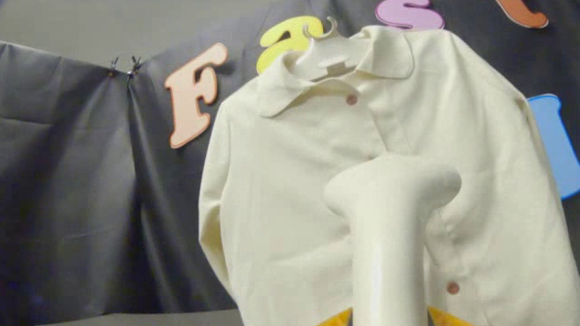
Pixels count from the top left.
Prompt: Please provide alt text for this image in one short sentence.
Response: A cream collared garment hangs before a dark cloth backdrop decorated with colourful letters, with a white object in the foreground.

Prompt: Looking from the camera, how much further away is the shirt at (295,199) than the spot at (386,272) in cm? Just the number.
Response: 23.2

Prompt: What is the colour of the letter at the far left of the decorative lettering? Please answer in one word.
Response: Orange

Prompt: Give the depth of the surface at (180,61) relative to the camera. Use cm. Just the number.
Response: 98.9

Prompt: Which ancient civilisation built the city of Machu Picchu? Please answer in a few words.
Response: The Inca civilisation

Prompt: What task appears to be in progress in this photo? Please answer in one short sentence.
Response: A white, wide-headed tool is being held up to a hanging garment, possibly to steam it.

